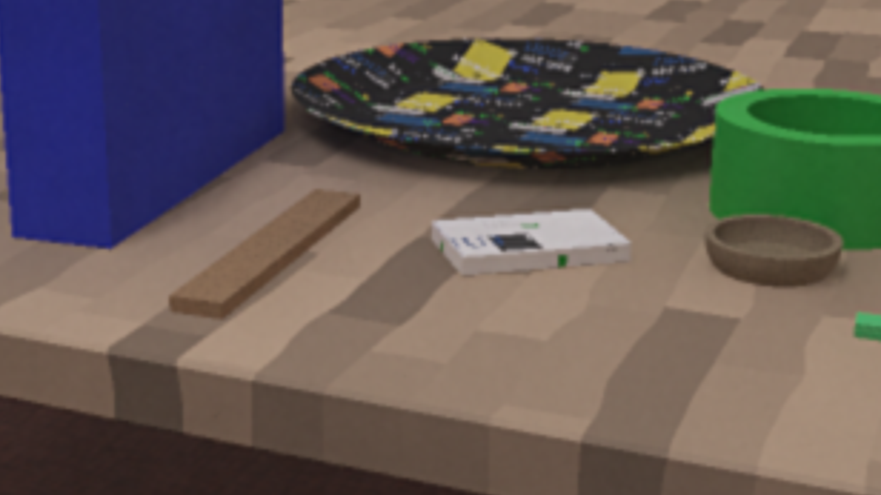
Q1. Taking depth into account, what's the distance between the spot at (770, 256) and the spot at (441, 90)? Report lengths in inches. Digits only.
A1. 13.8

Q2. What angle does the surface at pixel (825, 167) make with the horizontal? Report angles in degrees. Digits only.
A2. 90

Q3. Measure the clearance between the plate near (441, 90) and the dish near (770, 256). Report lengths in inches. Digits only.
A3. 3.6

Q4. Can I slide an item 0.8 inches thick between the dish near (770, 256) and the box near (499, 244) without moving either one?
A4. Yes.

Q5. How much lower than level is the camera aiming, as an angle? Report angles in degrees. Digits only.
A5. 20

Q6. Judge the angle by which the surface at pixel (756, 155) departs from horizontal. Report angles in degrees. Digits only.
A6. 90

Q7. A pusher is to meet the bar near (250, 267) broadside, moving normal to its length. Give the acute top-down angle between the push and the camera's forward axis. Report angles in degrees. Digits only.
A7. 72

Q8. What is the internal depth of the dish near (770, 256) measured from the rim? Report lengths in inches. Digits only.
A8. 0.4

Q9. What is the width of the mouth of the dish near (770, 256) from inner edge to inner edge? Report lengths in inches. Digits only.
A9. 2.0

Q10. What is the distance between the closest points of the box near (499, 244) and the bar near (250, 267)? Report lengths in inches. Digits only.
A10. 1.8

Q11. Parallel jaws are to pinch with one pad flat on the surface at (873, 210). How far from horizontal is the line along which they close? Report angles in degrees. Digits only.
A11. 0

